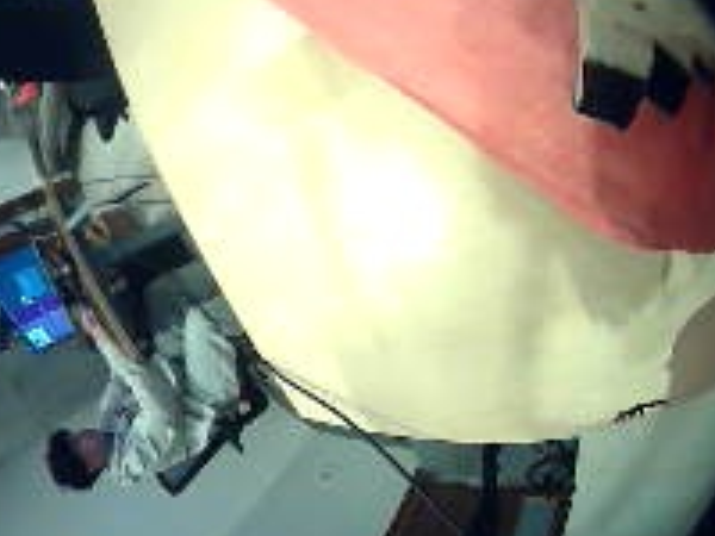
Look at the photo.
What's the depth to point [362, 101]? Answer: 14.4 centimeters.
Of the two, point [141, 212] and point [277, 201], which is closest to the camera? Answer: Point [277, 201].
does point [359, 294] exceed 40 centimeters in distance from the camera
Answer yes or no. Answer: No.
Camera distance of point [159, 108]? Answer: 20.7 centimeters.
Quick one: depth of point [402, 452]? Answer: 142.4 centimeters.
